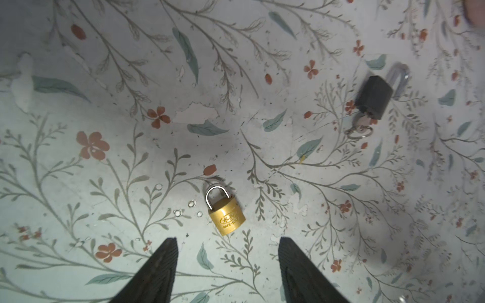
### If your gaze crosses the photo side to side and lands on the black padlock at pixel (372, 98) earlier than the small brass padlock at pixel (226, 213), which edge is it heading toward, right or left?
Left

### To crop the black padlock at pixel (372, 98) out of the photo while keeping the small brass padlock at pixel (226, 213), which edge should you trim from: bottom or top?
Top

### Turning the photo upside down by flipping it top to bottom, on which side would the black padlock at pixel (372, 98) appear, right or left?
Right

